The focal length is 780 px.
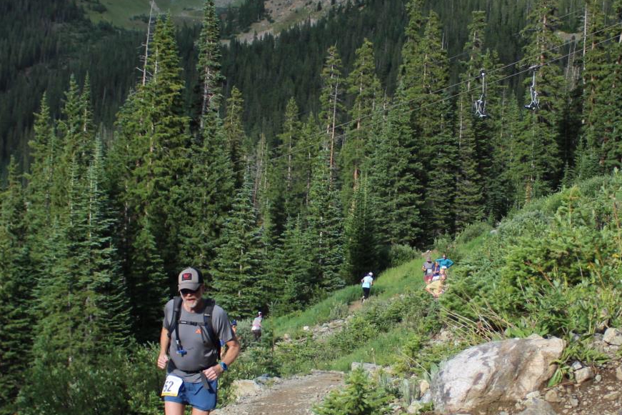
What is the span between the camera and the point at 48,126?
66.6m

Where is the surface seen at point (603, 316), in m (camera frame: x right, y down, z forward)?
(2.78, 1.03, 7.13)

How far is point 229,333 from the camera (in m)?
8.24

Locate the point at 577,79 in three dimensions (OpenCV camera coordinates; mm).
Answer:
(24152, -11580, 69018)

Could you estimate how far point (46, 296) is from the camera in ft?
119

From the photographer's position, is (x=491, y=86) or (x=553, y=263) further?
(x=491, y=86)

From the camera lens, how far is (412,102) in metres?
60.3

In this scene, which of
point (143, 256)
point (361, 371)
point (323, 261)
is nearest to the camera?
point (361, 371)

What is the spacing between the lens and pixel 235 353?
8299 millimetres

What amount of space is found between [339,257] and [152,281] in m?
14.0

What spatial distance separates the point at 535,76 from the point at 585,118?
5661mm

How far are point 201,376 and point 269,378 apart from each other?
330 inches

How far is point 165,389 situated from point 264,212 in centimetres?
4923

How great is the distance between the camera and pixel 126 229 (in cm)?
4251

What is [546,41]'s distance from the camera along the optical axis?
56.5 m

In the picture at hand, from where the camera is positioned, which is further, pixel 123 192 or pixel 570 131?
pixel 570 131

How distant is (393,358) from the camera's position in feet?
30.1

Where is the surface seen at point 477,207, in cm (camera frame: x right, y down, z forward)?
(1208, 0, 5540)

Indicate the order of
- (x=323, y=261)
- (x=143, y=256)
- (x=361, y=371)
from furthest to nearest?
(x=323, y=261)
(x=143, y=256)
(x=361, y=371)

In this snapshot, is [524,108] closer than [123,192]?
No

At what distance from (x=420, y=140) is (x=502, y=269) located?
47813mm

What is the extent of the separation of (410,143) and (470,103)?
758 centimetres

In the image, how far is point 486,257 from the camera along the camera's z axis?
10.6 m
